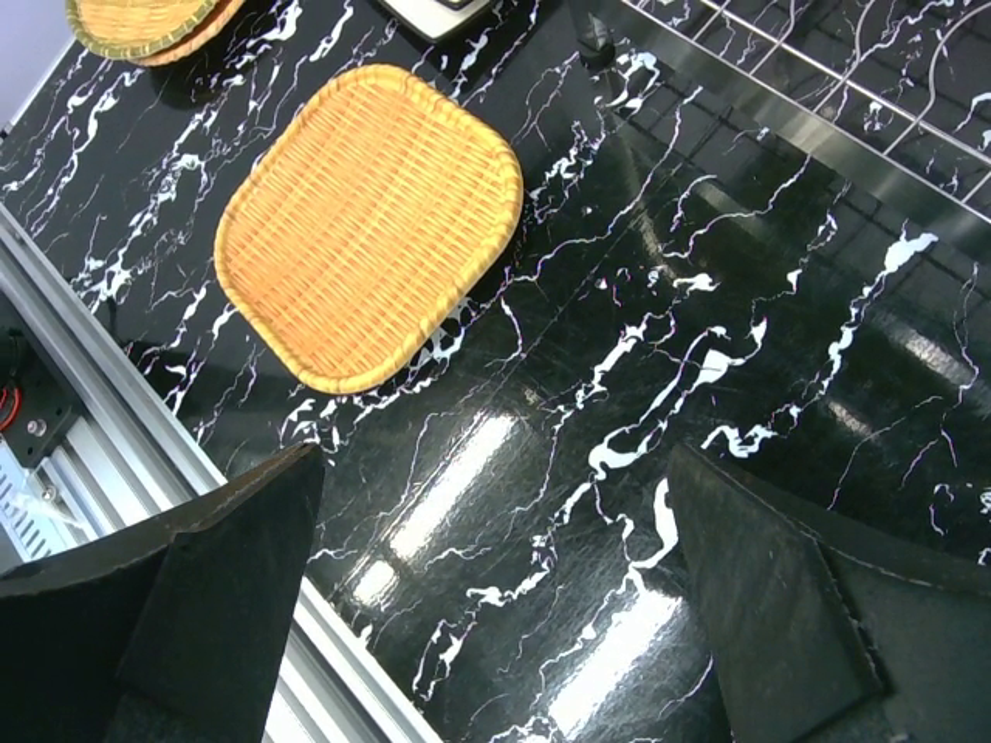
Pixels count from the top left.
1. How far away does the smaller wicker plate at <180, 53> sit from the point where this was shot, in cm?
I'd say 49.6 cm.
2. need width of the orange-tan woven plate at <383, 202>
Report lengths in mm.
197 mm
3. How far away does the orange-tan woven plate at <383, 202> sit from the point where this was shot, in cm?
It's about 41.6 cm away.
